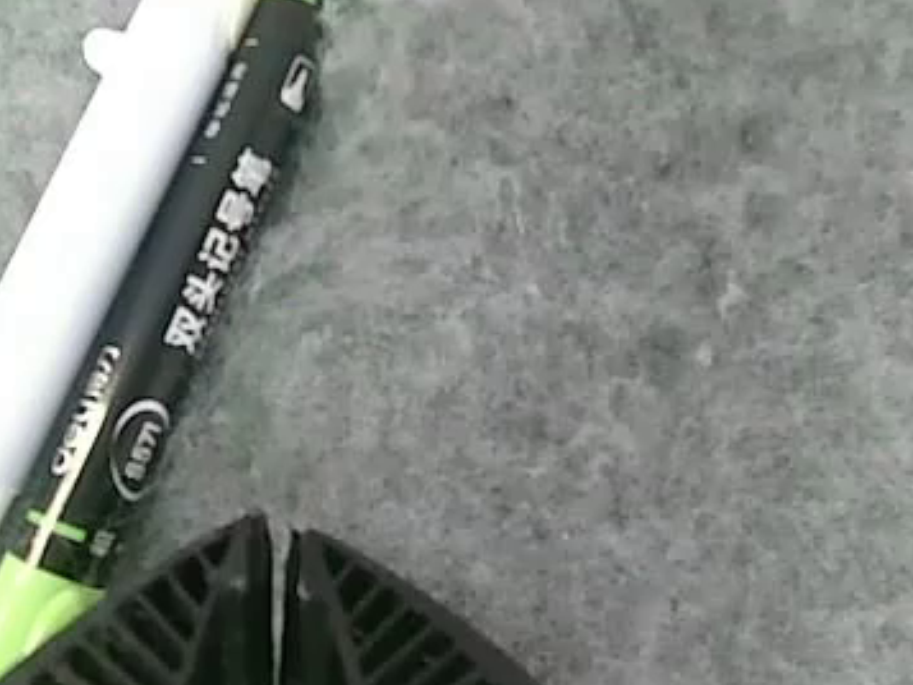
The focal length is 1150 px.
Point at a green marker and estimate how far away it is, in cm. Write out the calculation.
Position in the image: (95, 471)
Edges: (143, 244), (229, 285)
Size in pixels = √((229 - 143)² + (285 - 244)²) = 95 px
Physical size ≈ 1.1 cm
Distance = focal length × physical size / size in pixels = 1150 × 1.1 / 95 = 13.3 cm
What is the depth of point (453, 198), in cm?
13.9
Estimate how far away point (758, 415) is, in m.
0.140
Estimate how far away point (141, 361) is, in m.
0.127
